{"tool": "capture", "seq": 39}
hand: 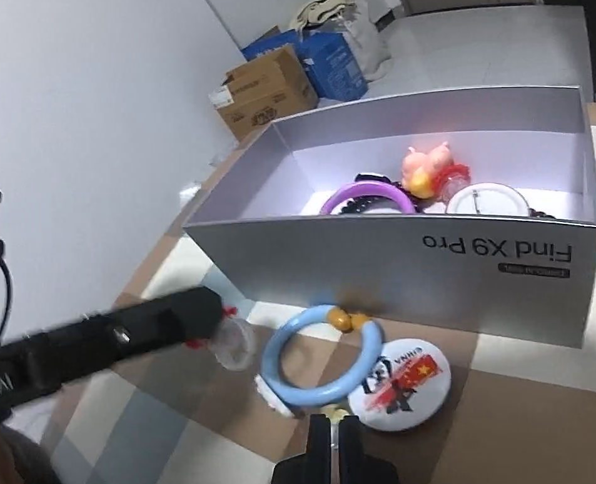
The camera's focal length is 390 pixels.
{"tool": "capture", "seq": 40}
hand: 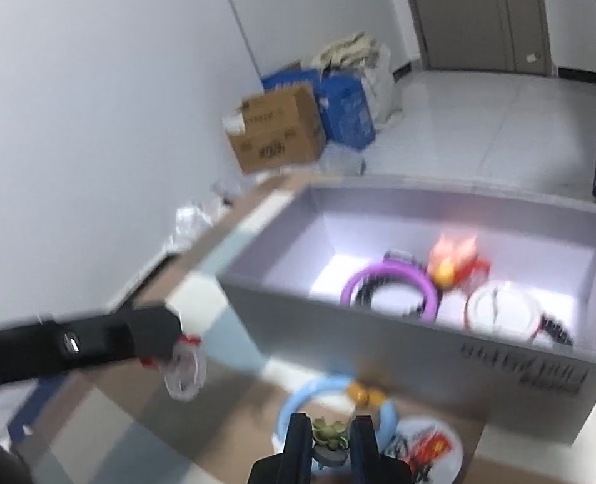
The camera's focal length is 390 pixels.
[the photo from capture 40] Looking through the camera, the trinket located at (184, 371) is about 12.6 centimeters away.
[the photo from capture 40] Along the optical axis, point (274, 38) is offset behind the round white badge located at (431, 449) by 124.7 centimeters.
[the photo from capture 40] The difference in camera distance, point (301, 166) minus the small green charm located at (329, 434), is 107.1 centimeters.
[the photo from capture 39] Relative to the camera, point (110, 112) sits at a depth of 97.4 centimeters.
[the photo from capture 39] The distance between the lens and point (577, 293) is 9.7 centimeters.
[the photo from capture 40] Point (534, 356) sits 10.5 centimeters from the camera.
